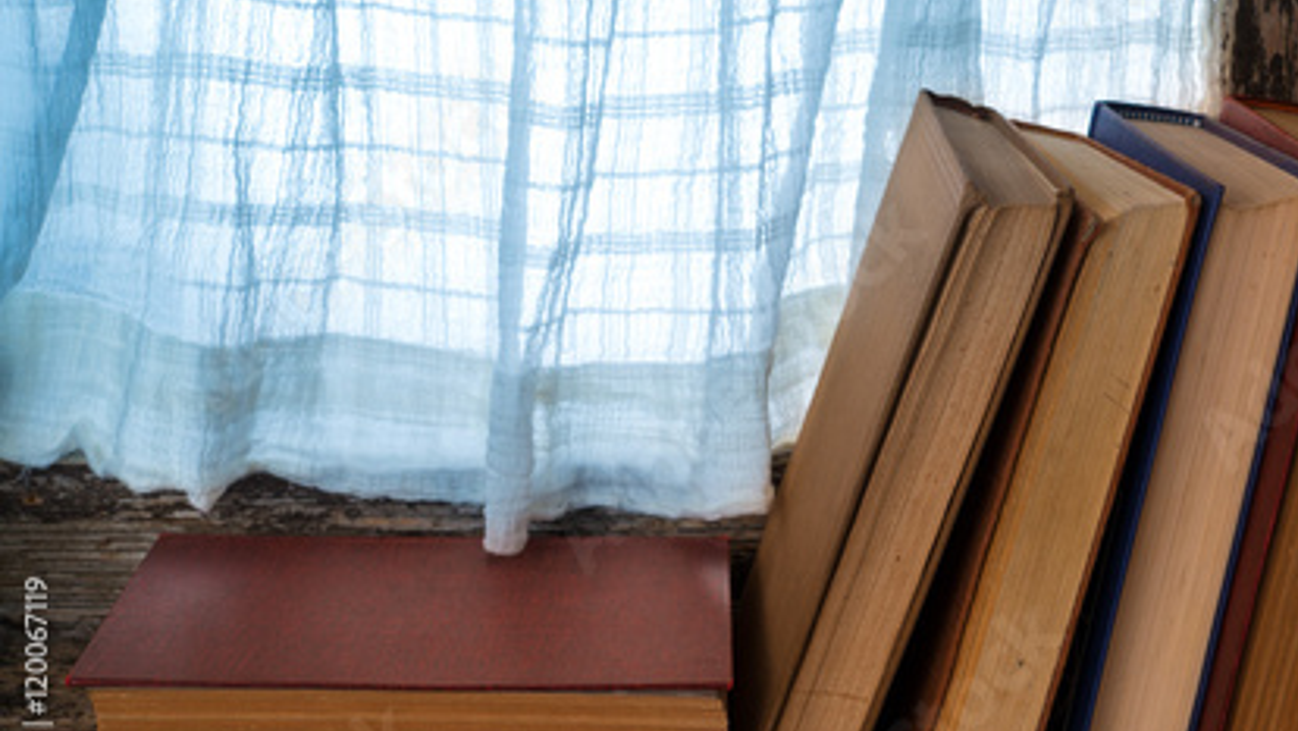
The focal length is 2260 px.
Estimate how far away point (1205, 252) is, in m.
0.640
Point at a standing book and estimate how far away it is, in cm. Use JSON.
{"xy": [1277, 440], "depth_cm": 65.6}
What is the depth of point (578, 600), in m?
0.702
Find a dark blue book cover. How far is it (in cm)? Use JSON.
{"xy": [1152, 418], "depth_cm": 65.6}
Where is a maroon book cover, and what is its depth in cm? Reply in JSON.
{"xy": [418, 635], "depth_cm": 68.0}
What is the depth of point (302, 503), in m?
0.761
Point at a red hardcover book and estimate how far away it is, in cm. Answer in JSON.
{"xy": [418, 682], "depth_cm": 65.1}
